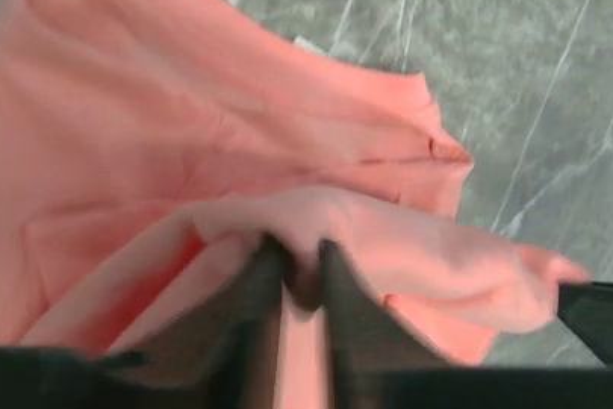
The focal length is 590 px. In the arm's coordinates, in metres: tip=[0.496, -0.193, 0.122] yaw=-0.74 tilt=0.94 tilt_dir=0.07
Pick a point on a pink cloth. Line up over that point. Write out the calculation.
Pink cloth: at (144, 131)
Going straight down, the gripper lands at: (302, 251)
Offset right in the picture ≈ 0.004 m
Offset up in the picture ≈ 0.019 m
Picture right, in the arm's axes = (cos(yaw), sin(yaw)) = (cos(-0.74), sin(-0.74)) = (0.738, -0.674)
Picture up, in the arm's axes = (-sin(yaw), cos(yaw)) = (0.674, 0.738)
Move = offset right * picture right + offset up * picture up = 0.004 * (0.738, -0.674) + 0.019 * (0.674, 0.738) = (0.016, 0.011) m
New position = tip + move = (0.496, -0.193) + (0.016, 0.011) = (0.512, -0.182) m
Distance to move = sqrt(0.016^2 + 0.011^2) = 0.019 m
Lined up to begin with (within 0.02 m)? 0.019 < 0.02, so yes
